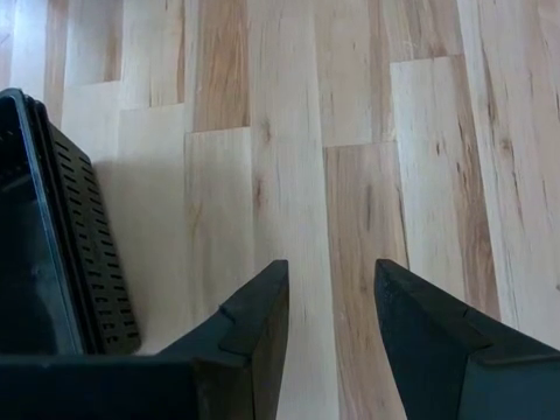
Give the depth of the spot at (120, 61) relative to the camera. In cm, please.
26.0 centimetres.
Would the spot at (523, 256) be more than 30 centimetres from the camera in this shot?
No.
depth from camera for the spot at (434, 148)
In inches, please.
8.2 inches.
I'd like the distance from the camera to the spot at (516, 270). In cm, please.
18.9 centimetres.
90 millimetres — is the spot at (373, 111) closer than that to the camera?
No.
